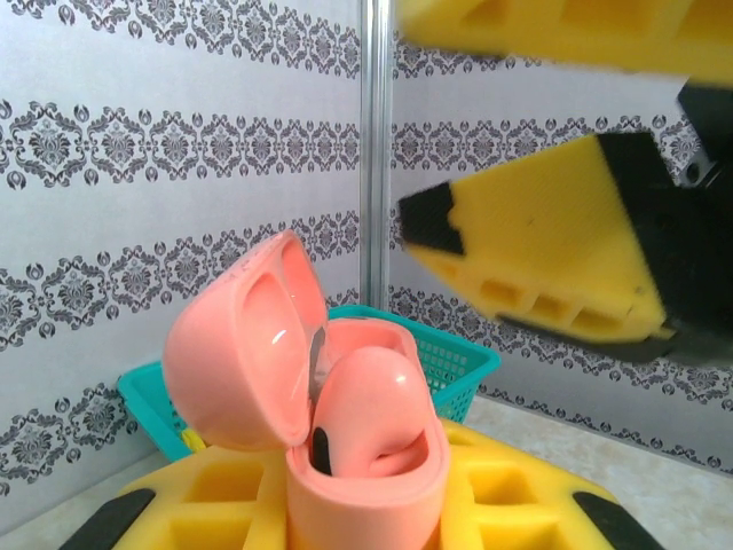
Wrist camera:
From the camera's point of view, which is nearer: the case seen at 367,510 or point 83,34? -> the case seen at 367,510
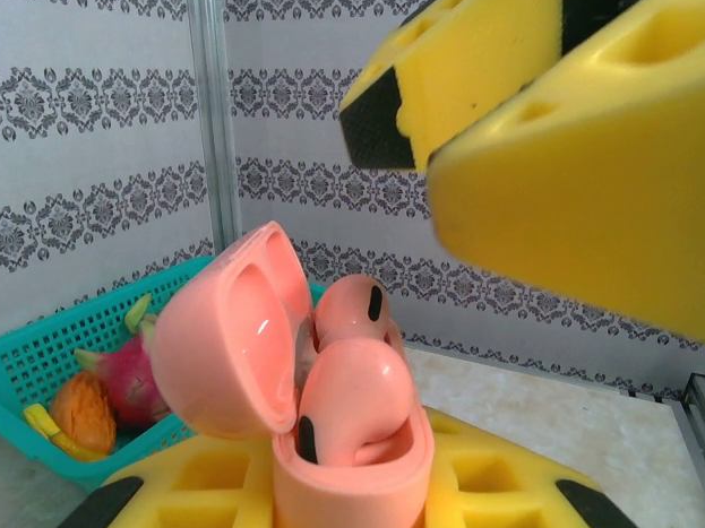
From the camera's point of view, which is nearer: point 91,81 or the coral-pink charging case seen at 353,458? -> the coral-pink charging case seen at 353,458
